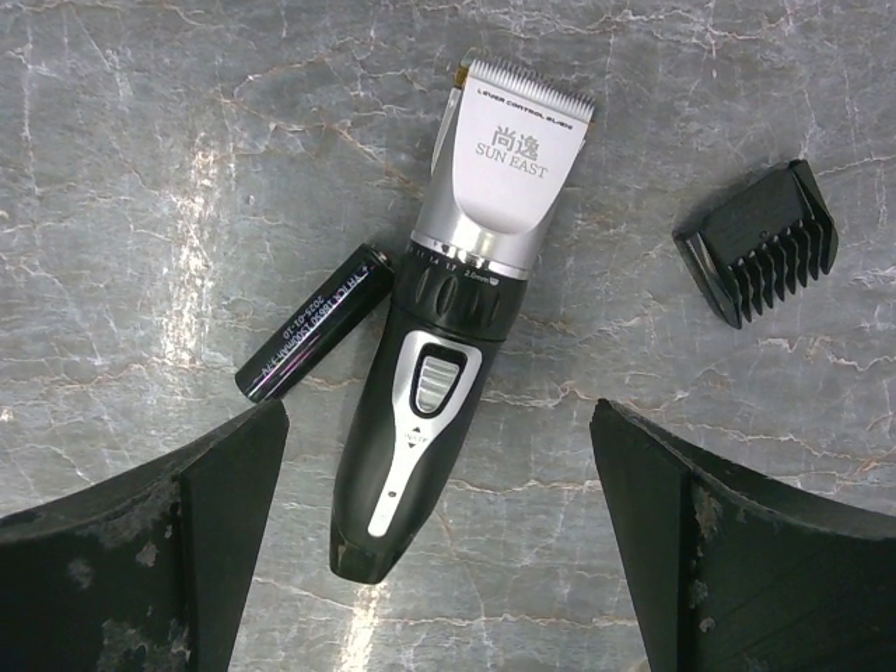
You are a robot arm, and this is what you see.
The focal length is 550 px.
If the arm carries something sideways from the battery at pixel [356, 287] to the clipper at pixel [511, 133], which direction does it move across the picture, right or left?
Right

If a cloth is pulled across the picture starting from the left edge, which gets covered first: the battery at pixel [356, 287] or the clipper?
The battery

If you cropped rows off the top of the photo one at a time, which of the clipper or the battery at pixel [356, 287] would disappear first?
The clipper

